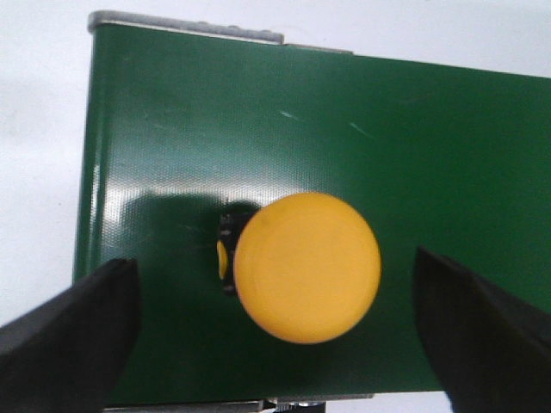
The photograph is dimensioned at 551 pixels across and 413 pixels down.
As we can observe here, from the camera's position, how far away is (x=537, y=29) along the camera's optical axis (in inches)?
11.38

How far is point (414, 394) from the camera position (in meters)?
0.251

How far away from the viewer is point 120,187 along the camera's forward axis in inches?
6.68

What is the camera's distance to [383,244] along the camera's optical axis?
188 mm

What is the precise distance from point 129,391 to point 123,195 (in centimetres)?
7.6

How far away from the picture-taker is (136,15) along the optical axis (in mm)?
173

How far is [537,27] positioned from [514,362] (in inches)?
11.32

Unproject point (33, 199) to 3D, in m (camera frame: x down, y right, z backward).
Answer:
(0.006, -0.129, -0.226)

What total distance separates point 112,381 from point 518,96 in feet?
0.680

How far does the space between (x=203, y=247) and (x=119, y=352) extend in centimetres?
7.2

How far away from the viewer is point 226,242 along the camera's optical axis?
16.6 centimetres

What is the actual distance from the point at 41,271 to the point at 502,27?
1.047ft

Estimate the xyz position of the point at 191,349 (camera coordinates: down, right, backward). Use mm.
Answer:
(65, -34, -170)

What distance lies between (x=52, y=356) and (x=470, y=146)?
18.6 centimetres

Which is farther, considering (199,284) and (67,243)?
(67,243)

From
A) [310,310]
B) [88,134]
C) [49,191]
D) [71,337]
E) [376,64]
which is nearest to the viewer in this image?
[71,337]

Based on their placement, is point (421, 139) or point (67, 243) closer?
point (421, 139)

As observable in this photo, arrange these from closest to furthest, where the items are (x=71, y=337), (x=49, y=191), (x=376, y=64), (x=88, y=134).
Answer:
(x=71, y=337) < (x=88, y=134) < (x=376, y=64) < (x=49, y=191)

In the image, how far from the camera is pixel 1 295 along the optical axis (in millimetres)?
221

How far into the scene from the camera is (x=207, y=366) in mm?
171

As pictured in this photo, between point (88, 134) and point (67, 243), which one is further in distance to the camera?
point (67, 243)

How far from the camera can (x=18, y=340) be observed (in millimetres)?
72

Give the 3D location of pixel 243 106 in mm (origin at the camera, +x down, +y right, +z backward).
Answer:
(-35, -14, -180)
